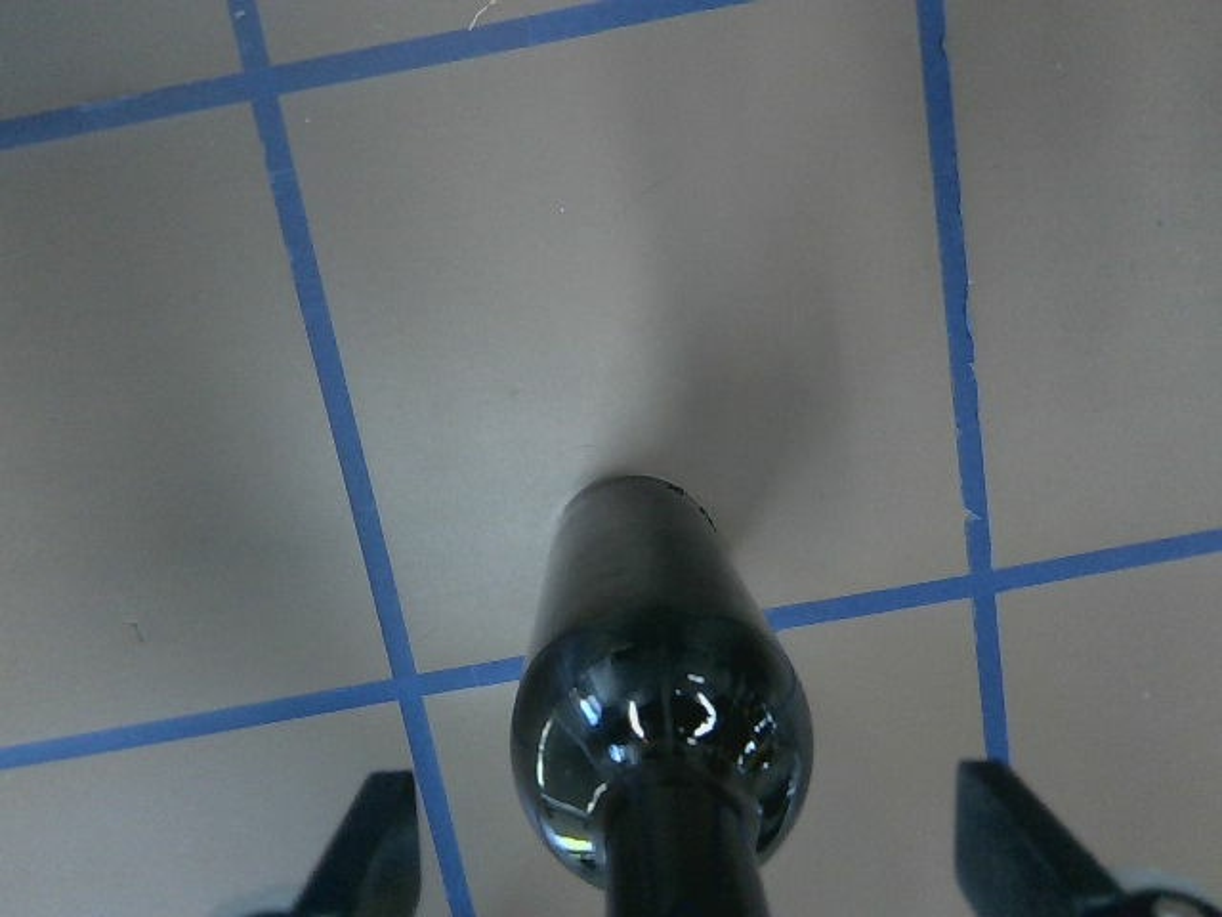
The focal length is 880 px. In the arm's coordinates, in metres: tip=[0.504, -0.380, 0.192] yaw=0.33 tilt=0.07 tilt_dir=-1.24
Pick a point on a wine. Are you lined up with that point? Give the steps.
Wine: pixel (659, 629)
Where the gripper would land: (672, 713)
Error right in the image: about -0.002 m
Error up in the image: about 0.012 m
Image right, in the arm's axes = (cos(yaw), sin(yaw)) = (cos(0.33), sin(0.33)) = (0.946, 0.324)
Image up, in the arm's axes = (-sin(yaw), cos(yaw)) = (-0.324, 0.946)
Move = error right * image right + error up * image up = -0.002 * (0.946, 0.324) + 0.012 * (-0.324, 0.946) = (-0.006, 0.011) m
Target = tip + move = (0.504, -0.380) + (-0.006, 0.011) = (0.498, -0.369) m
Length of the move = sqrt((-0.006)^2 + 0.011^2) = 0.013 m
Lined up (within 0.02 m)? 0.013 < 0.02, so yes
